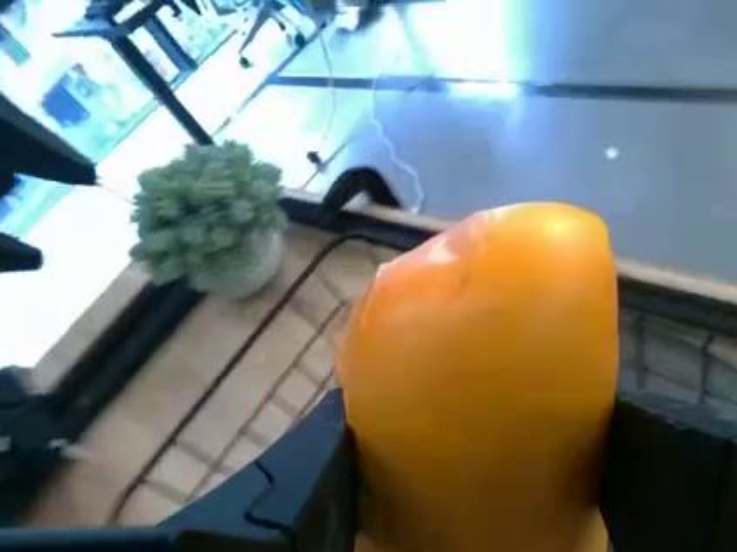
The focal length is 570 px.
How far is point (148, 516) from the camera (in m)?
0.453
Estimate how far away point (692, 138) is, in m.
1.628
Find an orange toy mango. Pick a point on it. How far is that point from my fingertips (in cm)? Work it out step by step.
Where the fingertips would meet: pixel (468, 410), depth ≈ 10.9 cm
Orange toy mango: pixel (480, 345), depth ≈ 8.0 cm
Forward = object depth - fingertip depth = 8.0 - 10.9 = -2.9 cm
Right of the fingertips ≈ -0.1 cm
Down from the fingertips ≈ -1.4 cm
Straight-line distance = √(forward² + right² + down²) = √((-2.9)² + (-0.1)² + (-1.4)²) = 3.2 cm
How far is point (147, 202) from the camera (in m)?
0.492
